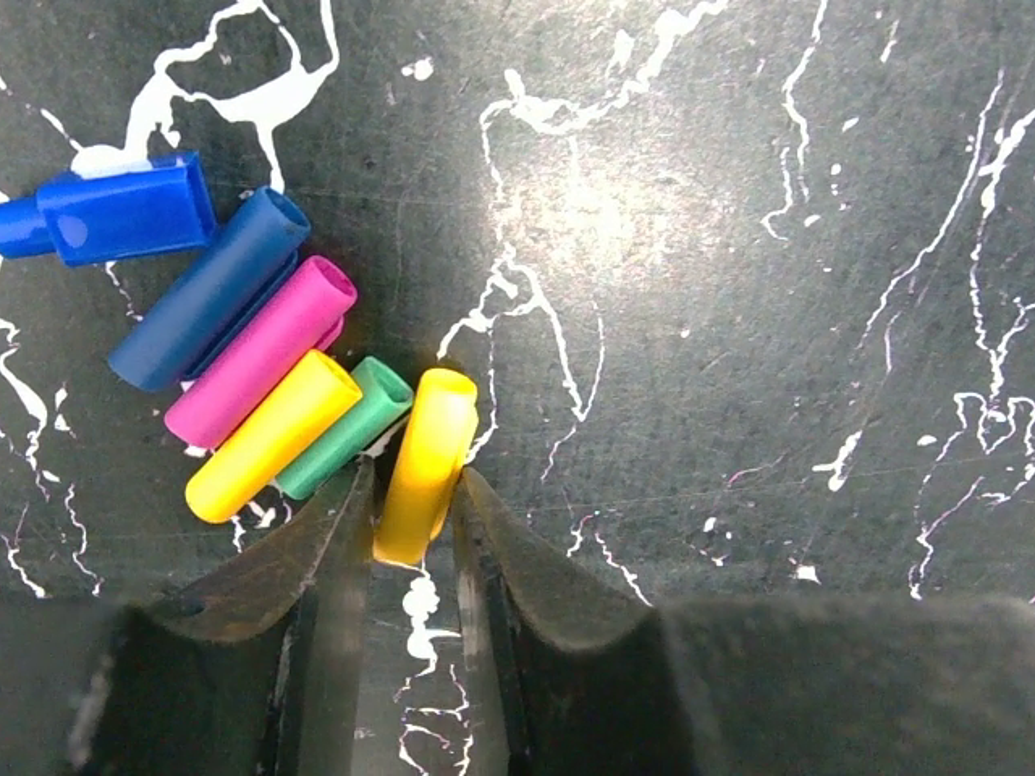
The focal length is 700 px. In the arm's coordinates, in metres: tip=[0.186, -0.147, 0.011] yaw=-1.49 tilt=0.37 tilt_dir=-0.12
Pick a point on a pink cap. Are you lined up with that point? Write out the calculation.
Pink cap: at (296, 324)
Spot straight below the gripper: (410, 482)
Offset right in the picture ≈ -0.020 m
Offset up in the picture ≈ 0.042 m
Picture right, in the arm's axes = (cos(yaw), sin(yaw)) = (cos(-1.49), sin(-1.49)) = (0.081, -0.997)
Picture up, in the arm's axes = (-sin(yaw), cos(yaw)) = (0.997, 0.081)
Move = offset right * picture right + offset up * picture up = -0.020 * (0.081, -0.997) + 0.042 * (0.997, 0.081) = (0.040, 0.023) m
New position = tip + move = (0.186, -0.147) + (0.040, 0.023) = (0.226, -0.124) m
Distance to move = sqrt(0.040^2 + 0.023^2) = 0.046 m
Lined up (within 0.02 m)? 0.046 >= 0.02, so no
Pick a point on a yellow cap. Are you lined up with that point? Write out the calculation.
Yellow cap: at (314, 395)
Spot straight below the gripper: (410, 482)
Offset right in the picture ≈ -0.018 m
Offset up in the picture ≈ 0.030 m
Picture right, in the arm's axes = (cos(yaw), sin(yaw)) = (cos(-1.49), sin(-1.49)) = (0.081, -0.997)
Picture up, in the arm's axes = (-sin(yaw), cos(yaw)) = (0.997, 0.081)
Move = offset right * picture right + offset up * picture up = -0.018 * (0.081, -0.997) + 0.030 * (0.997, 0.081) = (0.028, 0.020) m
New position = tip + move = (0.186, -0.147) + (0.028, 0.020) = (0.214, -0.127) m
Distance to move = sqrt(0.028^2 + 0.020^2) = 0.034 m
Lined up (within 0.02 m)? 0.034 >= 0.02, so no
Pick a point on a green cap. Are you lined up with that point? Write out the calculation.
Green cap: at (387, 400)
Spot straight below the gripper: (410, 482)
Offset right in the picture ≈ -0.005 m
Offset up in the picture ≈ 0.024 m
Picture right, in the arm's axes = (cos(yaw), sin(yaw)) = (cos(-1.49), sin(-1.49)) = (0.081, -0.997)
Picture up, in the arm's axes = (-sin(yaw), cos(yaw)) = (0.997, 0.081)
Move = offset right * picture right + offset up * picture up = -0.005 * (0.081, -0.997) + 0.024 * (0.997, 0.081) = (0.024, 0.007) m
New position = tip + move = (0.186, -0.147) + (0.024, 0.007) = (0.210, -0.140) m
Distance to move = sqrt(0.024^2 + 0.007^2) = 0.025 m
Lined up (within 0.02 m)? 0.025 >= 0.02, so no
